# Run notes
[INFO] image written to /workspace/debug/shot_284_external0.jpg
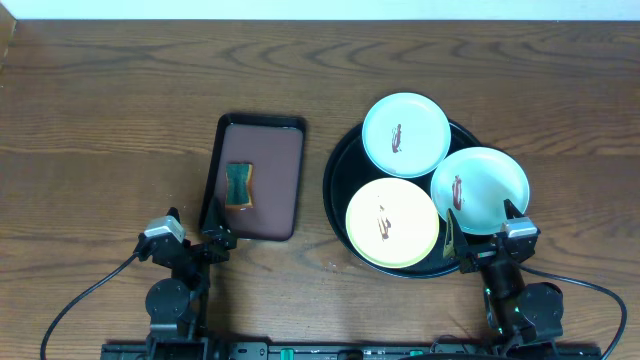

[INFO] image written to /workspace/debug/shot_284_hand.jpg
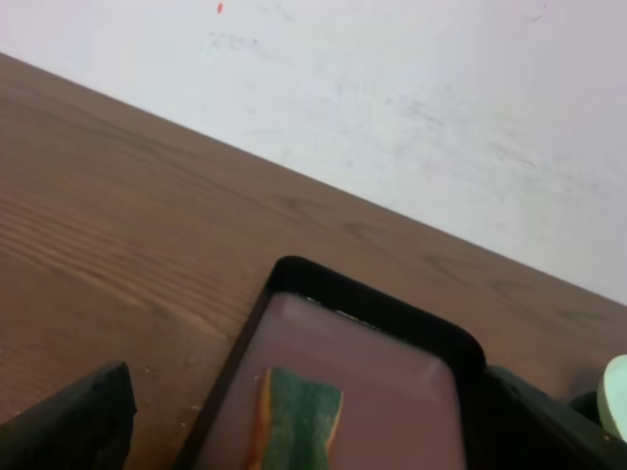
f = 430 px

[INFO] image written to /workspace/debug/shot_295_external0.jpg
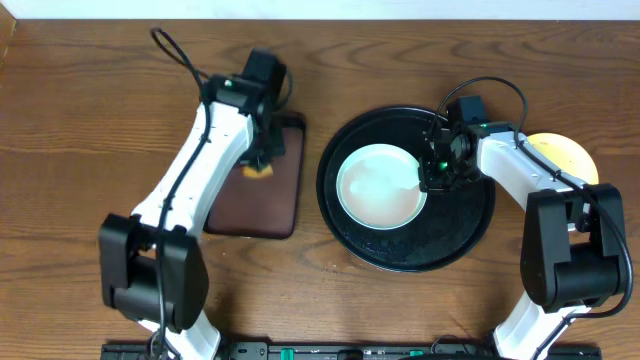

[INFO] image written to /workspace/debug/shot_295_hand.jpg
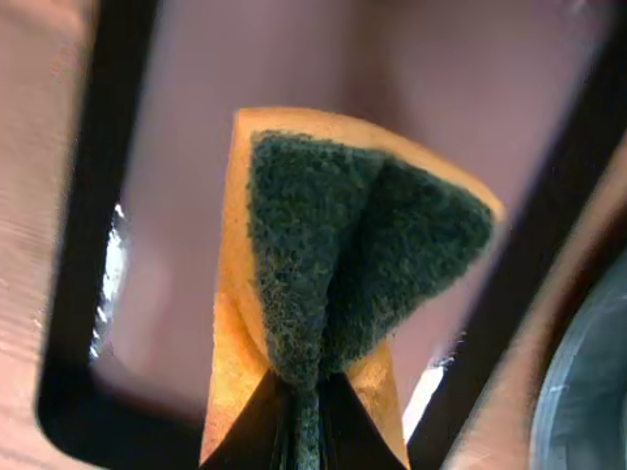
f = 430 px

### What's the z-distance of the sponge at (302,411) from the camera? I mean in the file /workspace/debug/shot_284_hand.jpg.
Maybe 0.251 meters.

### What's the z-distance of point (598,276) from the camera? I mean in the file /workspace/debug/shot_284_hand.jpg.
0.643 meters or so.

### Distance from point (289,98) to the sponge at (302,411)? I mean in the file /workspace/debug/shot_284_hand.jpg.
0.426 meters or so.

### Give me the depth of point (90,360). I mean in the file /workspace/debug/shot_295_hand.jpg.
Roughly 0.234 meters.

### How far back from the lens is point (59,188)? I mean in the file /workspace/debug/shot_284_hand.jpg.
Roughly 0.385 meters.

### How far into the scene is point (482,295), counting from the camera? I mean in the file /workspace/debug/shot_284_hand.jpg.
About 0.516 meters.

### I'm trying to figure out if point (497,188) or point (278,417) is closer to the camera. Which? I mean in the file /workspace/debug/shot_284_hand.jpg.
Looks like point (278,417).

